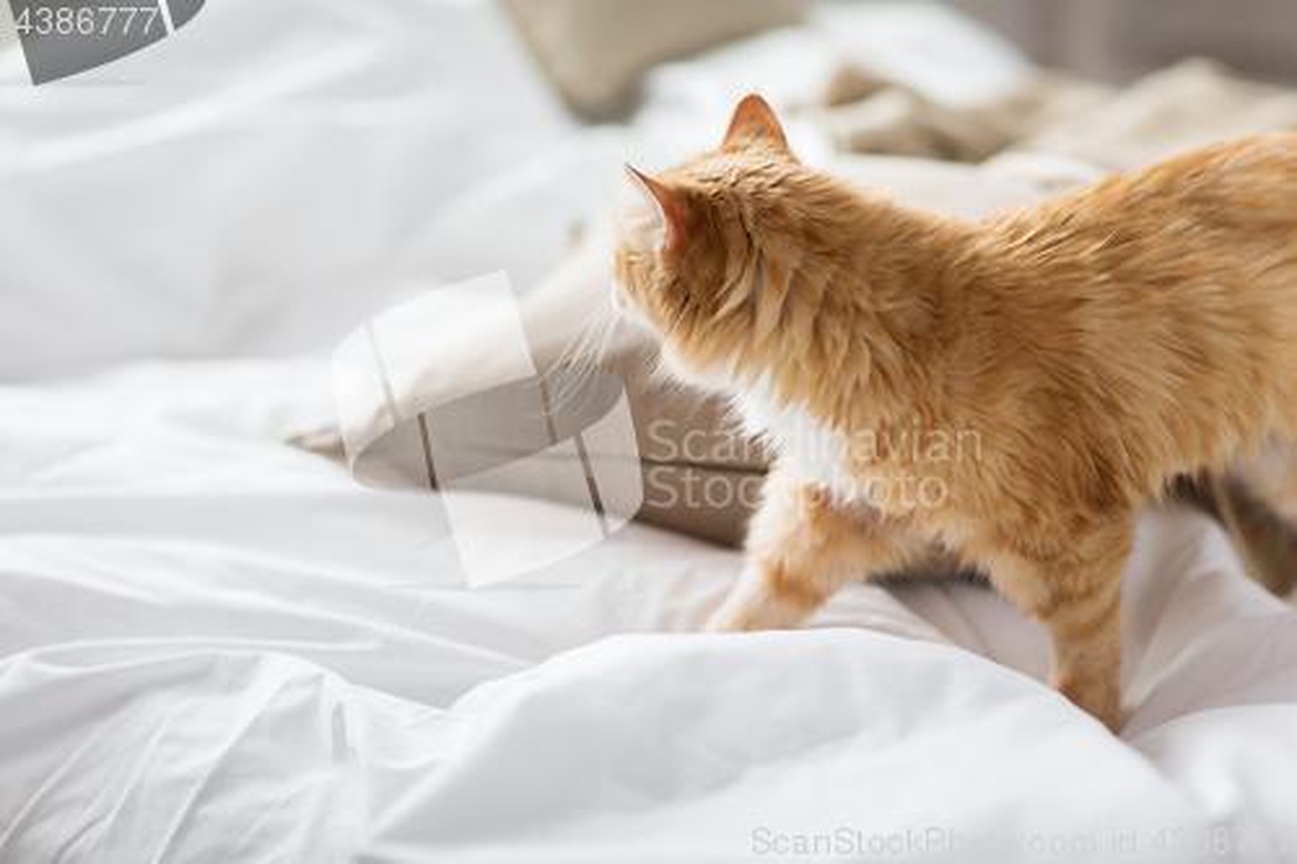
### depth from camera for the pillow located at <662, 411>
64.0 cm from the camera.

